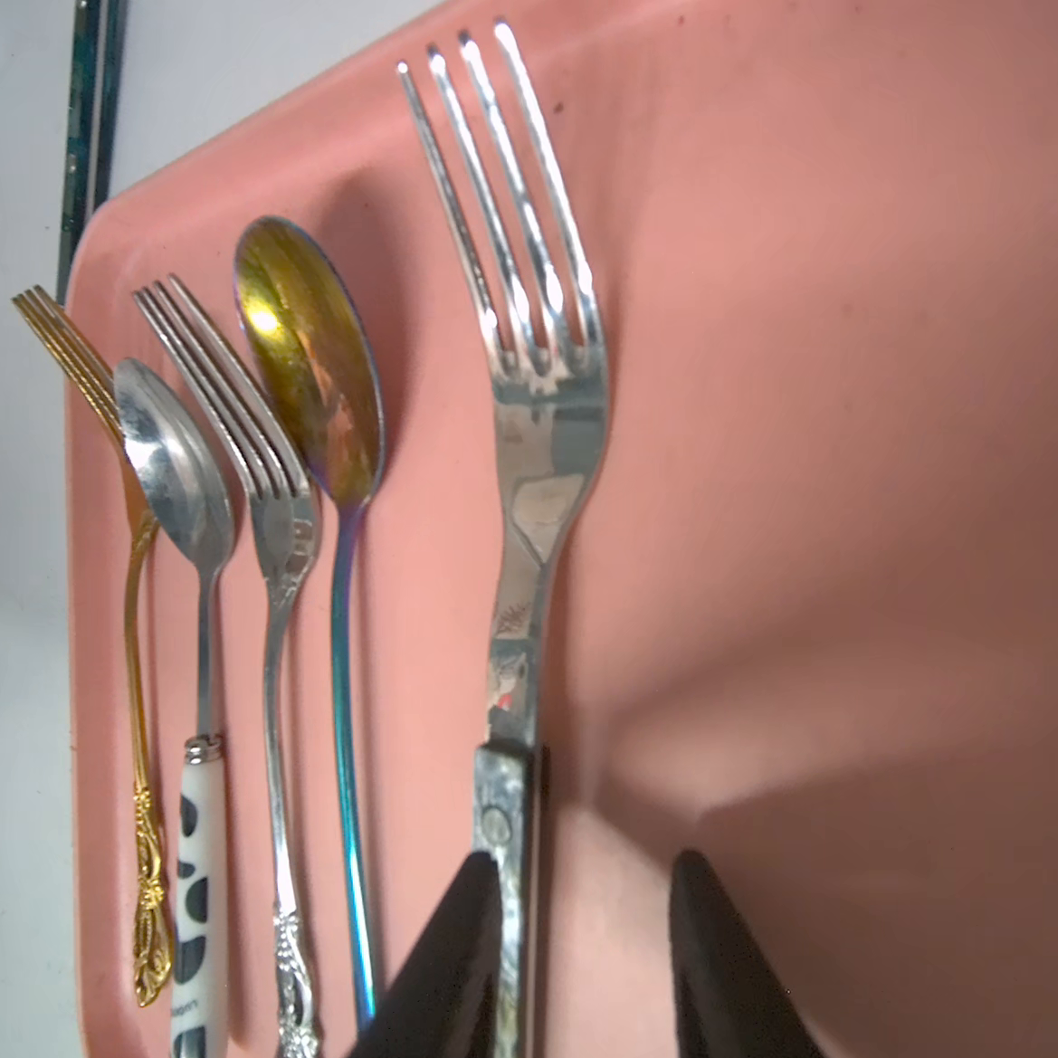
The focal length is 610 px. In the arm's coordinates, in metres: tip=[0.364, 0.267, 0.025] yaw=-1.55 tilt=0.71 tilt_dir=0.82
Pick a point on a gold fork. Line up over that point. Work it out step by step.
Gold fork: pixel (81, 364)
Going straight down, the gripper lands at: (620, 851)
Offset right in the picture ≈ -0.167 m
Offset up in the picture ≈ 0.096 m
Picture right, in the arm's axes = (cos(yaw), sin(yaw)) = (cos(-1.55), sin(-1.55)) = (0.021, -1.000)
Picture up, in the arm's axes = (-sin(yaw), cos(yaw)) = (1.000, 0.021)
Move = offset right · picture right + offset up · picture up = -0.167 · (0.021, -1.000) + 0.096 · (1.000, 0.021) = (0.092, 0.169) m
Target = tip + move = (0.364, 0.267) + (0.092, 0.169) = (0.456, 0.436) m
Length of the move = √(0.092² + 0.169²) = 0.192 m
Lined up before the move (within 0.02 m)? 0.192 ≥ 0.02, so no
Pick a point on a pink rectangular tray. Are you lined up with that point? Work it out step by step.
Pink rectangular tray: pixel (986, 582)
Going straight down, the gripper lands at: (620, 851)
Offset right in the picture ≈ 0.052 m
Offset up in the picture ≈ 0.045 m
Picture right, in the arm's axes = (cos(yaw), sin(yaw)) = (cos(-1.55), sin(-1.55)) = (0.021, -1.000)
Picture up, in the arm's axes = (-sin(yaw), cos(yaw)) = (1.000, 0.021)
Move = offset right · picture right + offset up · picture up = 0.052 · (0.021, -1.000) + 0.045 · (1.000, 0.021) = (0.046, -0.051) m
Target = tip + move = (0.364, 0.267) + (0.046, -0.051) = (0.410, 0.216) m
Length of the move = √(0.046² + (-0.051)²) = 0.069 m
Lined up (within 0.02 m)? 0.069 ≥ 0.02, so no
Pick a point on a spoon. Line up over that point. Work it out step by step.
Spoon: pixel (299, 314)
Going straight down, the gripper lands at: (620, 851)
Offset right in the picture ≈ -0.053 m
Offset up in the picture ≈ 0.088 m
Picture right, in the arm's axes = (cos(yaw), sin(yaw)) = (cos(-1.55), sin(-1.55)) = (0.021, -1.000)
Picture up, in the arm's axes = (-sin(yaw), cos(yaw)) = (1.000, 0.021)
Move = offset right · picture right + offset up · picture up = -0.053 · (0.021, -1.000) + 0.088 · (1.000, 0.021) = (0.087, 0.055) m
Target = tip + move = (0.364, 0.267) + (0.087, 0.055) = (0.451, 0.322) m
Length of the move = √(0.087² + 0.055²) = 0.103 m
Lined up before the move (within 0.02 m)? 0.103 ≥ 0.02, so no
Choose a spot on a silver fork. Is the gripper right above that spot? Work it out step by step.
Silver fork: pixel (552, 378)
Going straight down, the gripper lands at: (620, 851)
Offset right in the picture ≈ -0.011 m
Offset up in the picture ≈ 0.076 m
Picture right, in the arm's axes = (cos(yaw), sin(yaw)) = (cos(-1.55), sin(-1.55)) = (0.021, -1.000)
Picture up, in the arm's axes = (-sin(yaw), cos(yaw)) = (1.000, 0.021)
Move = offset right · picture right + offset up · picture up = -0.011 · (0.021, -1.000) + 0.076 · (1.000, 0.021) = (0.076, 0.013) m
Target = tip + move = (0.364, 0.267) + (0.076, 0.013) = (0.440, 0.280) m
Length of the move = √(0.076² + 0.013²) = 0.077 m
Lined up (within 0.02 m)? 0.077 ≥ 0.02, so no
